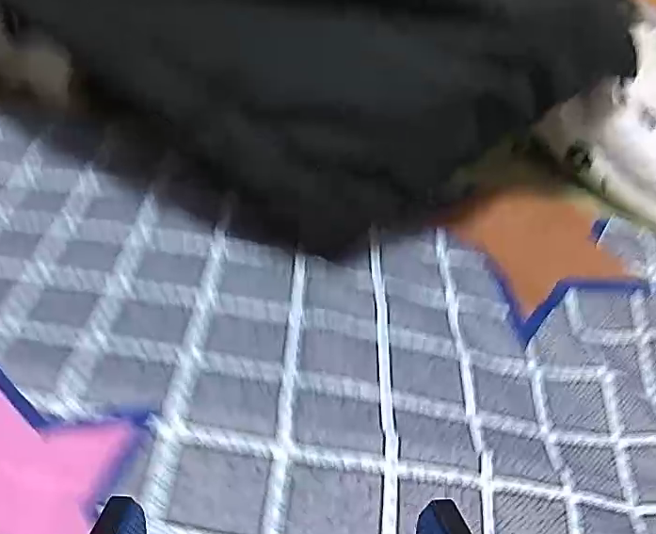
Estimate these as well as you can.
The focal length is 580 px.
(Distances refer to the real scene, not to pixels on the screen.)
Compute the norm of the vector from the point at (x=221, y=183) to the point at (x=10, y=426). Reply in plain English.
The straight-line distance between the point at (x=221, y=183) and the point at (x=10, y=426) is 193 millimetres.
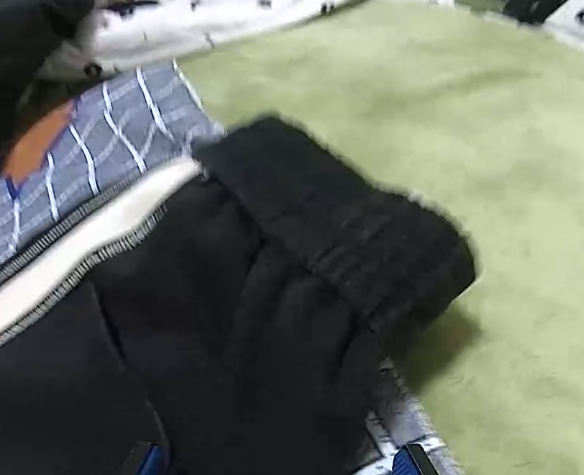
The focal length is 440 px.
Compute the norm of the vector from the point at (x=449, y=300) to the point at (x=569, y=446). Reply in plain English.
The straight-line distance between the point at (x=449, y=300) and the point at (x=569, y=446) is 74 millimetres.
